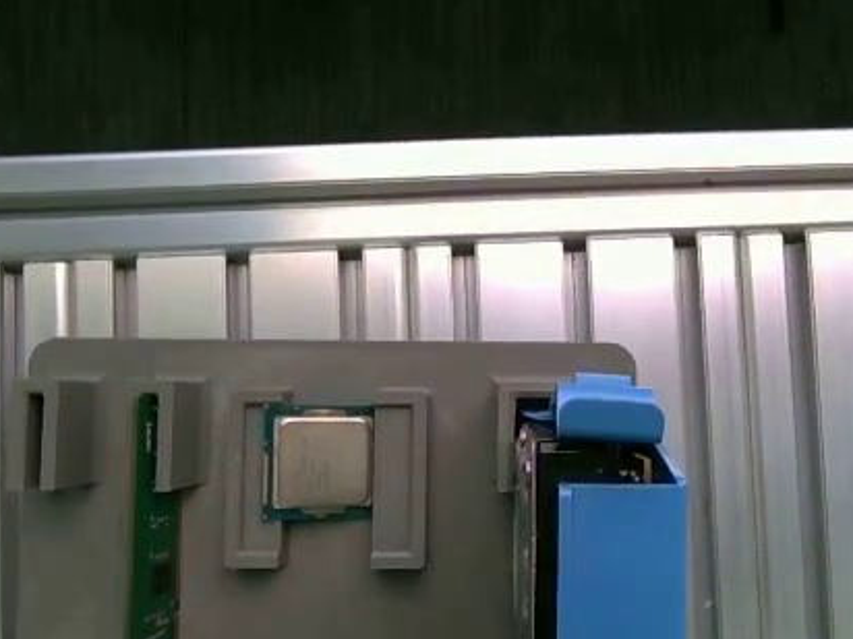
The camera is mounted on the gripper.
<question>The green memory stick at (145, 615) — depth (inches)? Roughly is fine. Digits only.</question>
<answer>10</answer>
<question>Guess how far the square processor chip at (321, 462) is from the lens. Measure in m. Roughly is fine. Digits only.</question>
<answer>0.27</answer>
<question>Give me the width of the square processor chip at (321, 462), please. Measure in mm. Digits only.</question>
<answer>33</answer>
